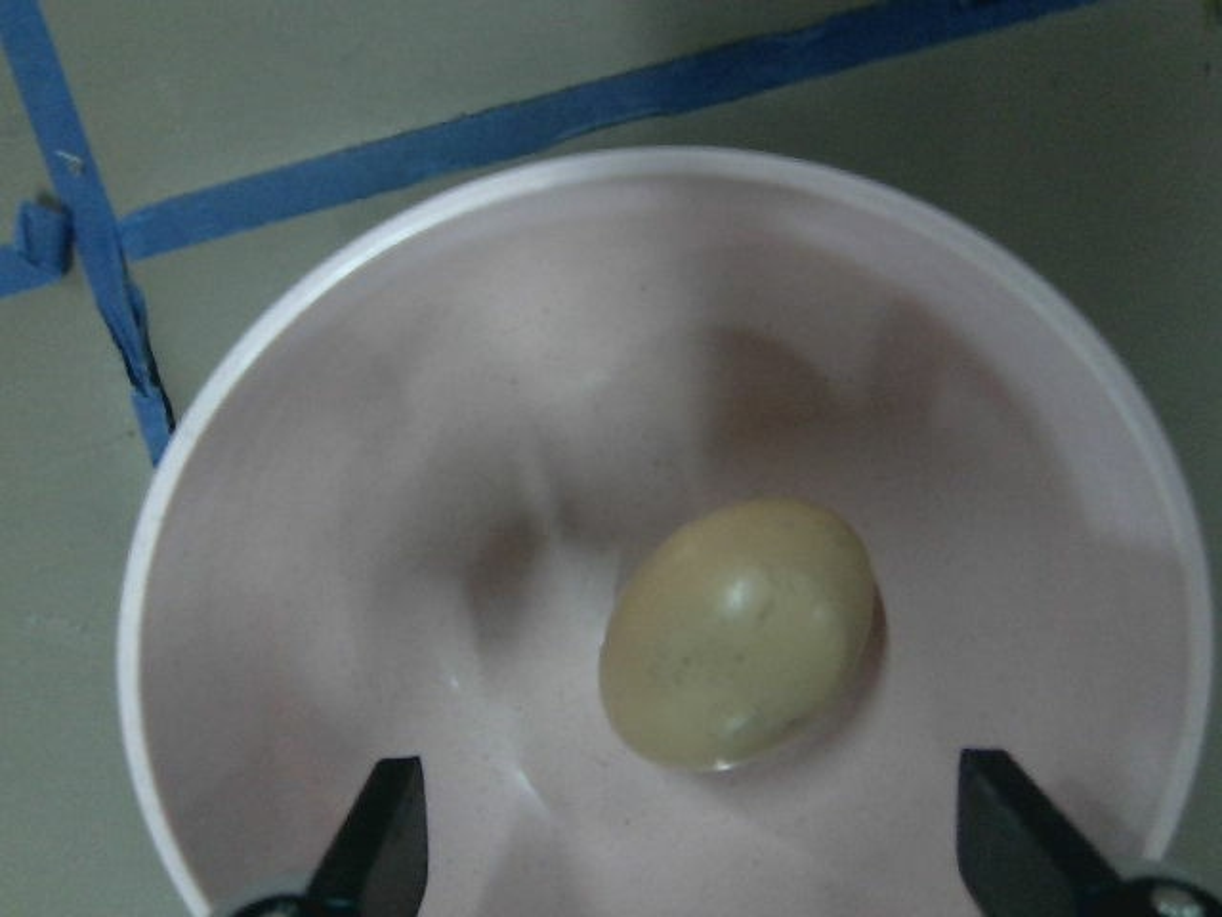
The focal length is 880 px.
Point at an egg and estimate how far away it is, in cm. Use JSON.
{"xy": [739, 621], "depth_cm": 15.0}
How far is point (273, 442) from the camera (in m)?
0.14
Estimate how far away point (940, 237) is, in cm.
11.5
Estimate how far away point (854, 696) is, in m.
0.18
